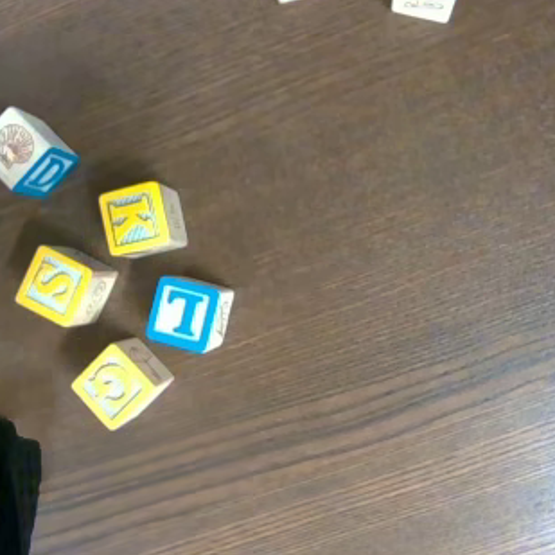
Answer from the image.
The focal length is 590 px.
(1) Sweeping your eyes across this photo in one direction, from which side, right or left, should you start so that the block at pixel (x=124, y=378) is seen before the cube at pixel (x=20, y=149)?
Solution: right
(2) After the wrist spins the camera 180 degrees about its viewing axis, where does the block at pixel (x=124, y=378) appear, right or left?
Solution: right
(3) If y coordinates were measured upward from the bottom edge of the photo, which of the block at pixel (x=124, y=378) or the cube at pixel (x=20, y=149) would have the larger y?
Solution: the cube
(4) Which half of the picture (right or left) would you mask so that the cube at pixel (x=20, y=149) stays visible?
Solution: right
